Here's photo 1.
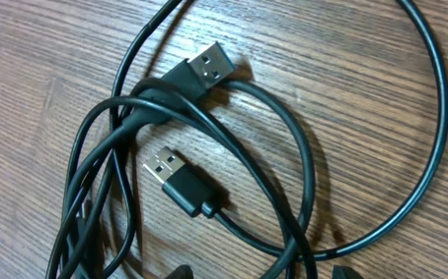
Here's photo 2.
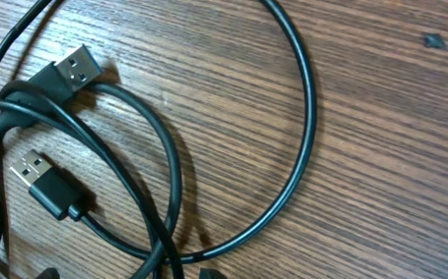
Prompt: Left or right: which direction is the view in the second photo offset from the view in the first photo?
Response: right

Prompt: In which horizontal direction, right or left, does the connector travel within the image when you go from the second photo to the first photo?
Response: right

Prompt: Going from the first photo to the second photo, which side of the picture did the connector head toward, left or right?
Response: left

